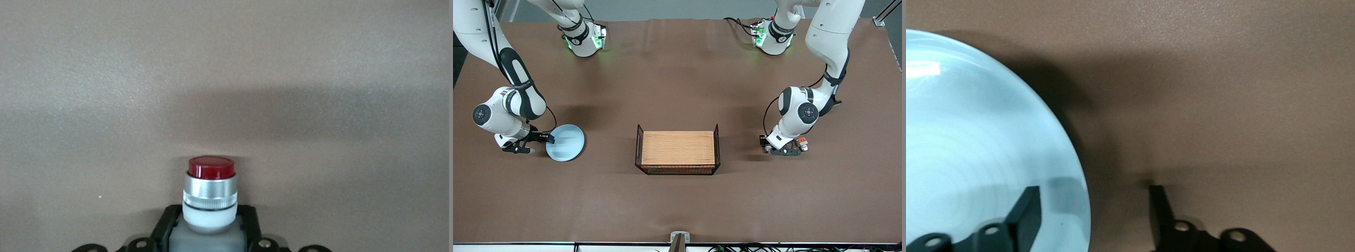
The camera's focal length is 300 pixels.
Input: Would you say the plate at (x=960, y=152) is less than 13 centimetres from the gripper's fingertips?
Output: Yep
